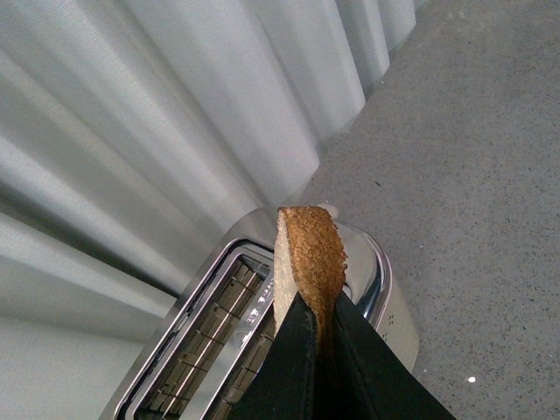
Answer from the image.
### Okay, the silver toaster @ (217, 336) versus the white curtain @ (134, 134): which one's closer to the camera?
The silver toaster

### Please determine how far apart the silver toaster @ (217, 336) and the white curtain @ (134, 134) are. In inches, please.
9.0in

